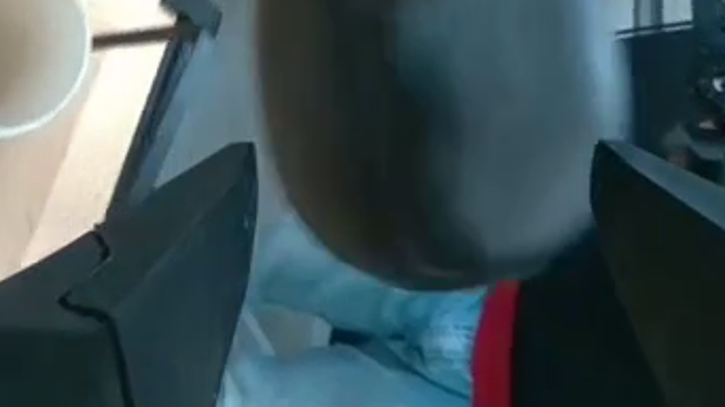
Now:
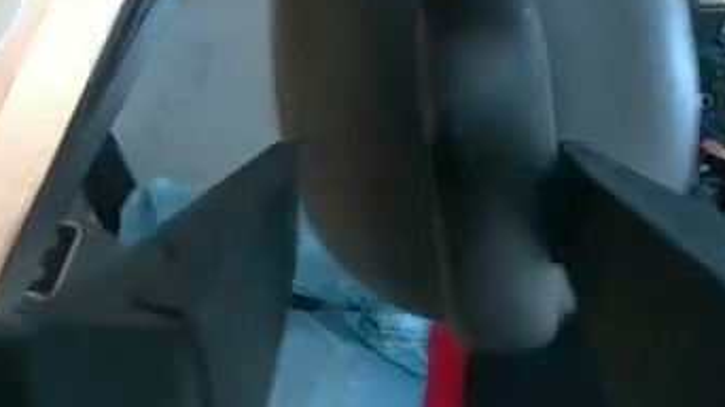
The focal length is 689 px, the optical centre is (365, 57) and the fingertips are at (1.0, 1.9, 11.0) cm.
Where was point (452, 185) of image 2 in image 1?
[407, 142]
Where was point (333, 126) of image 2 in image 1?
[307, 114]
